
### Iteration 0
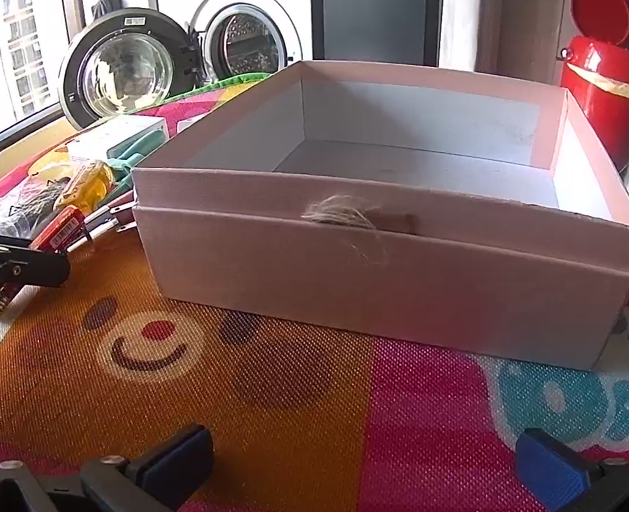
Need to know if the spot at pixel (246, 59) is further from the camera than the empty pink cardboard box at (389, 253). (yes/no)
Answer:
yes
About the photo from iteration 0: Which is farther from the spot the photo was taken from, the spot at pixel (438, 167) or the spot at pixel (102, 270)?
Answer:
spot at pixel (438, 167)

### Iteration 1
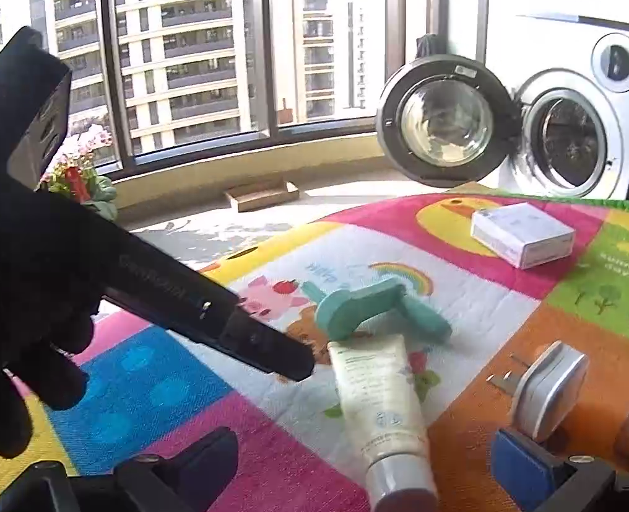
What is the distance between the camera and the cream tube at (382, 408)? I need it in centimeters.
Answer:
20.1

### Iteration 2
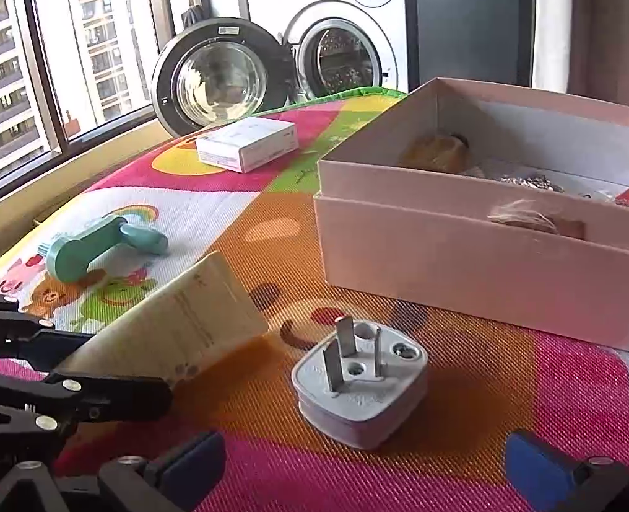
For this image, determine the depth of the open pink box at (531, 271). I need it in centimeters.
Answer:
17.6
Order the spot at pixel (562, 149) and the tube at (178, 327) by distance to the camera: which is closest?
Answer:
tube at (178, 327)
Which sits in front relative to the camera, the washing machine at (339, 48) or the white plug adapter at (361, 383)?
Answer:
white plug adapter
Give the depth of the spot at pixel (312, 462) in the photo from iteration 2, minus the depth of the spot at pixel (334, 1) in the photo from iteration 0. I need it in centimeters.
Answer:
-100.7
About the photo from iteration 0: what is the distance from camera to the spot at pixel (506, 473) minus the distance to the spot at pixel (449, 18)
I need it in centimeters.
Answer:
-89.3
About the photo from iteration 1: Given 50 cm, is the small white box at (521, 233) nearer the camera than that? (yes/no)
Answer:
yes
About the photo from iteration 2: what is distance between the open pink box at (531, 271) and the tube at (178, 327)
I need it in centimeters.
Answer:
15.0
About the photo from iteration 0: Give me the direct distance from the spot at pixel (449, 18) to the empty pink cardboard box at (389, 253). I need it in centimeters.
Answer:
109.7
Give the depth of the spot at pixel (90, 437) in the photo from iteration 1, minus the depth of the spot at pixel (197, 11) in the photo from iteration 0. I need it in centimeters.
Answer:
-121.3
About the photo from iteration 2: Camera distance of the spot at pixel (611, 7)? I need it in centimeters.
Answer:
97.0
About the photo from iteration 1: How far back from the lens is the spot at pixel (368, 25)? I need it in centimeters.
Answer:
220.9
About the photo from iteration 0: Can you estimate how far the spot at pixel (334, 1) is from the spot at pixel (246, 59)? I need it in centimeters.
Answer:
46.8
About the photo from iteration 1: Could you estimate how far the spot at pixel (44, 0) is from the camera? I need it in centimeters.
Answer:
156.7
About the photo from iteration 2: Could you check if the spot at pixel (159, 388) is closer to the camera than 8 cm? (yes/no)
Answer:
no
